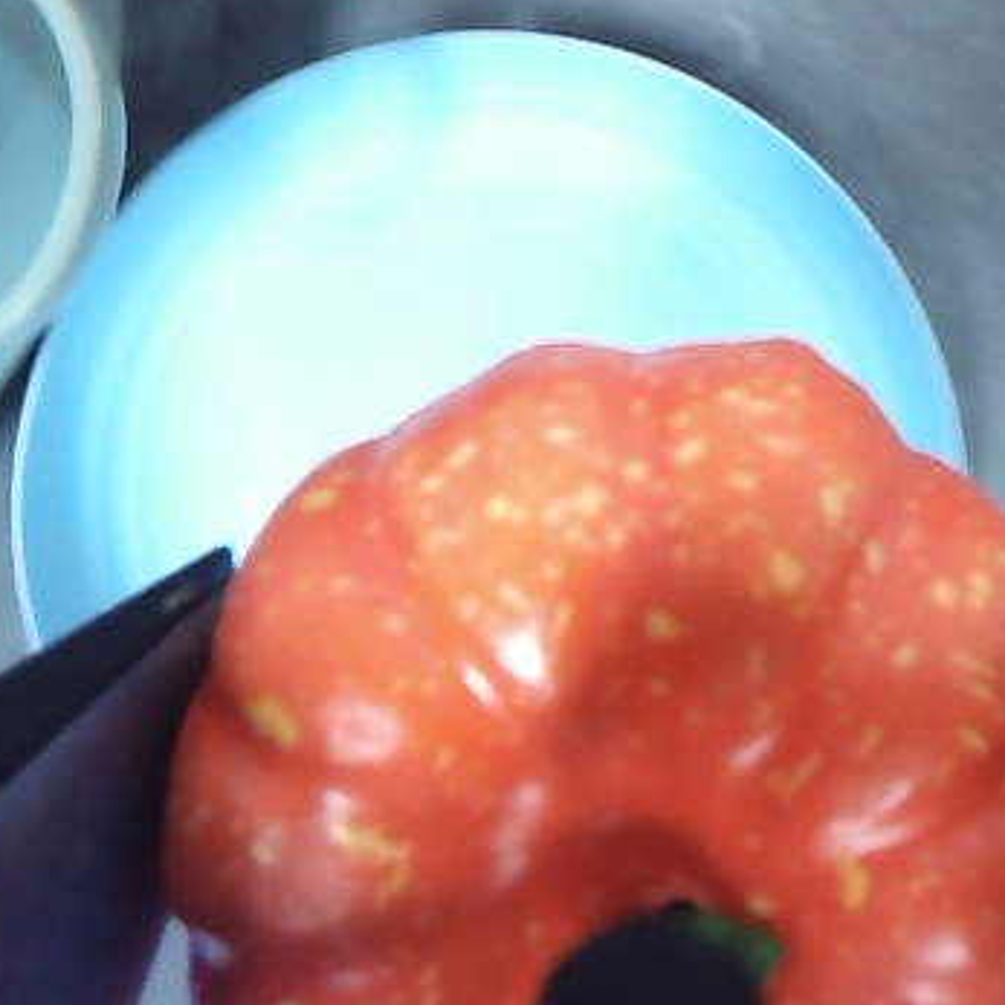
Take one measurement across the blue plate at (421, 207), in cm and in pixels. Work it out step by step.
True size: about 18.0 cm
Edge pixels: (32, 377), (865, 217)
Size in pixels = sqrt((865 - 32)^2 + (377 - 217)^2) = 848 px
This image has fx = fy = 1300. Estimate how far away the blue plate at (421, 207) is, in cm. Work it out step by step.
Distance from the camera = focal length * true size / size in pixels = 1300 * 18.0 / 848 = 27.6 cm
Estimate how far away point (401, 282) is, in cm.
30.1
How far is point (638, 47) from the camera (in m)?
0.30
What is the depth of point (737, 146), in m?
0.29
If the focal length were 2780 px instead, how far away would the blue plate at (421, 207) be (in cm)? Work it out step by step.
Distance from the camera = focal length * true size / size in pixels = 2780 * 18.0 / 848 = 59.0 cm
